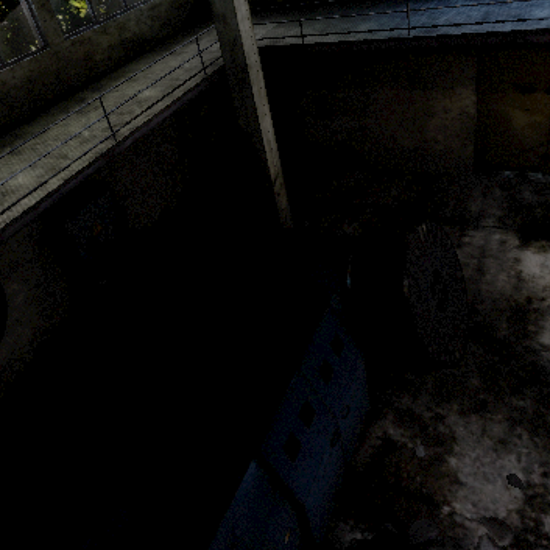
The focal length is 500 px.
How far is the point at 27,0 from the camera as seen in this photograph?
737 cm

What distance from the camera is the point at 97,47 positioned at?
8759 millimetres

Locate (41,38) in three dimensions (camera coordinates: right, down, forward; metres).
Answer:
(-4.03, -4.08, 7.76)

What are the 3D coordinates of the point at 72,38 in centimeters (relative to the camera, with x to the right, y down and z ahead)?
(-369, -431, 823)

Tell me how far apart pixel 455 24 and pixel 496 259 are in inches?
169

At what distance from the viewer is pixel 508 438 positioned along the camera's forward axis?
7066mm

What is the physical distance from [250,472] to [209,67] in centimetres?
638

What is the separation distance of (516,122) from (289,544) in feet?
30.3

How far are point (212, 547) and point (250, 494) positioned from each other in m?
0.59

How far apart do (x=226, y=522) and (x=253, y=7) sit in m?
10.3

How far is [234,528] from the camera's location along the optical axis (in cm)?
515

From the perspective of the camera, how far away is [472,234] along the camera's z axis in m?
10.0

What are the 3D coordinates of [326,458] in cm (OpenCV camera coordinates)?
(56, 203, 624)

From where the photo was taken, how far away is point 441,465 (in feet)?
22.8

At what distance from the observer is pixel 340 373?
21.7ft

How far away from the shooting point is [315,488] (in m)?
6.03

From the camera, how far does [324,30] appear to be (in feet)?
28.7
